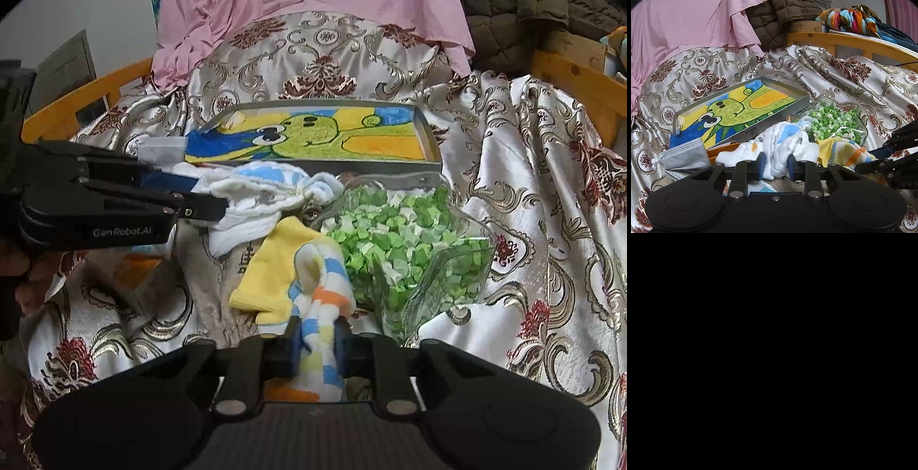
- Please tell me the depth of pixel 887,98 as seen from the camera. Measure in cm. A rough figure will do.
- Roughly 30 cm from the viewpoint.
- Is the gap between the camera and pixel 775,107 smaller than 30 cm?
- no
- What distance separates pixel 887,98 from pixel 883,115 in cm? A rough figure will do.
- Best guess: 9 cm.
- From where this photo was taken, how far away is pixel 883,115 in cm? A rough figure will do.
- The depth is 27 cm.
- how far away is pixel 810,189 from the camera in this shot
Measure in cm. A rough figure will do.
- The depth is 6 cm.
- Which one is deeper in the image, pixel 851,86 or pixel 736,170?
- The more distant is pixel 851,86.
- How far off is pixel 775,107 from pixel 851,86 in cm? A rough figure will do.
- They're about 23 cm apart.
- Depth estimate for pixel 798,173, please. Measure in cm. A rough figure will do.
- It's roughly 10 cm from the lens.
